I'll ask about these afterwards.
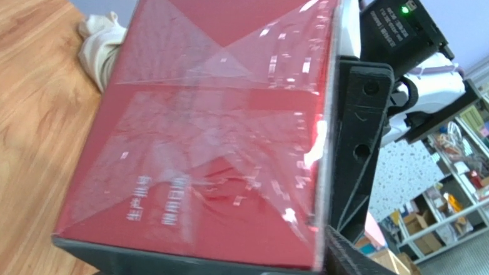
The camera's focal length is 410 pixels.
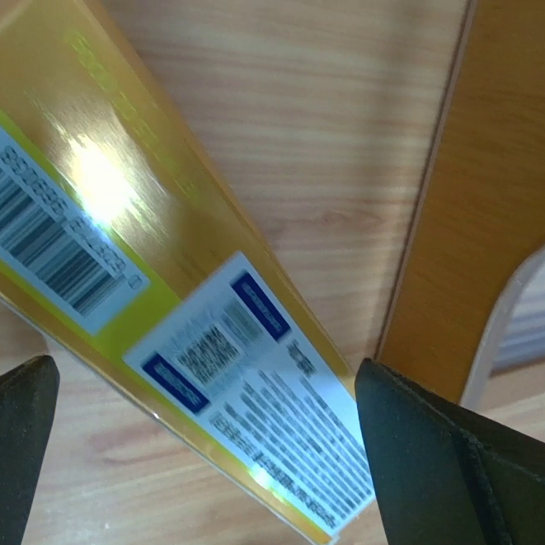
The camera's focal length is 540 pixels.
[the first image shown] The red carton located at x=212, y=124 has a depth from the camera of 0.079 m.
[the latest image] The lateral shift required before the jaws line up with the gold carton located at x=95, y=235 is 0.021 m left.
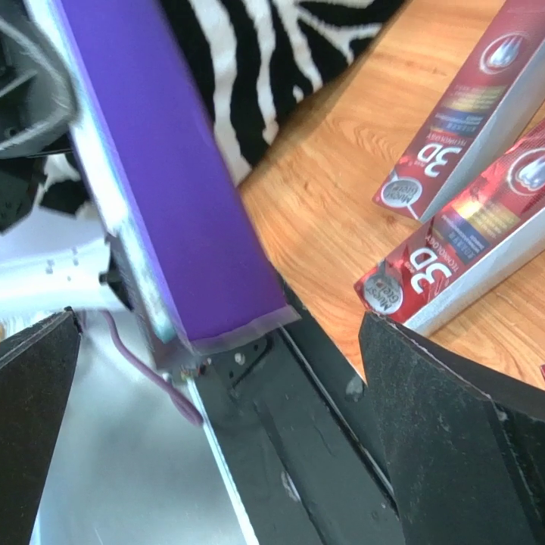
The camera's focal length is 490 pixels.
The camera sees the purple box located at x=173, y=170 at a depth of 0.152 m.
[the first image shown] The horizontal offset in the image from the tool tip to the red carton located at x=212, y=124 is 0.007 m left.
